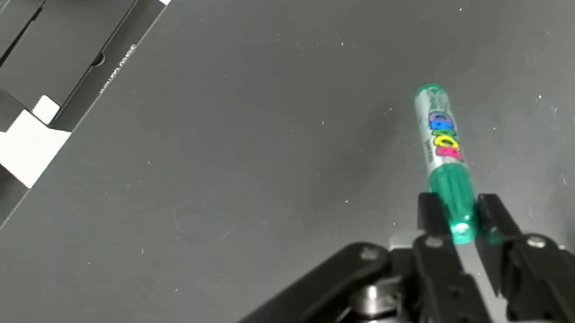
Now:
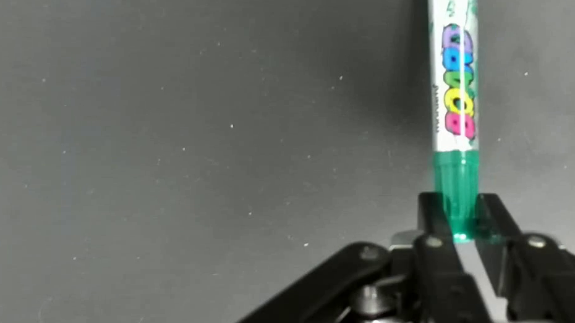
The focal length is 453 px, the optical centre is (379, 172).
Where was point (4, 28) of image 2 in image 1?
[214, 45]
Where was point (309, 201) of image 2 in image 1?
[355, 175]
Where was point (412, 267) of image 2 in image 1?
on the gripper
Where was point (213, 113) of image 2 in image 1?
[314, 113]
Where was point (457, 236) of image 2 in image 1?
moved
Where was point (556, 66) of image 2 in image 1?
[512, 127]
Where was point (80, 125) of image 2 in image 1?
[238, 105]
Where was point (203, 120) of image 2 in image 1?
[308, 116]
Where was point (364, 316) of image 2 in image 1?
on the gripper
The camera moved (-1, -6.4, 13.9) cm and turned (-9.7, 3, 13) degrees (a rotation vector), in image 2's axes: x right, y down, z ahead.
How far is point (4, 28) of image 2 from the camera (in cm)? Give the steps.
In image 1: (214, 45)
Lens distortion: small
Without the rotation = (214, 45) rotated by (9.7, -3, -13) degrees = (140, 2)
Shift in x = 140 - 4 = 136 px
Pixels from centre = 140 - 379 = -239 px
Depth = (focal length * move right - pixels from centre * move ahead) / shift = (453 * (-1) - (-239) * 13.9) / 136 = (-453 - (-3322.1)) / 136 = 2869.1 / 136 = 21.1 cm
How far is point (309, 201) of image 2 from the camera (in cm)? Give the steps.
In image 1: (355, 175)
Lens distortion: small
Without the rotation = (355, 175) rotated by (9.7, -3, -13) degrees = (323, 106)
Shift in y = 106 - 201 = -95 px
Pixels from centre = 106 - 172 = -66 px
Depth = (focal length * move down - pixels from centre * move ahead) / shift = (453 * (-6.4) - (-66) * 13.9) / (-95) = (-2899.2 - (-917.4)) / (-95) = -1981.8 / (-95) = 20.9 cm
